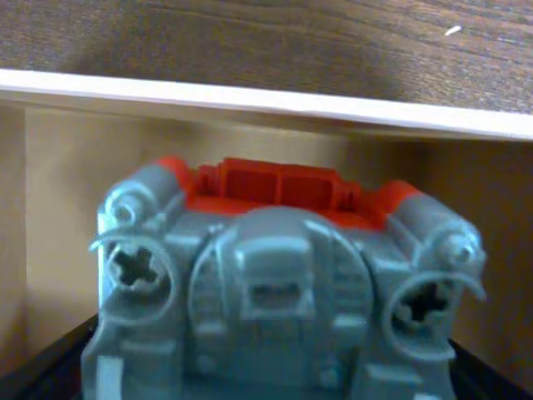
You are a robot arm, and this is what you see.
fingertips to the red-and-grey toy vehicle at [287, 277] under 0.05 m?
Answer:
yep
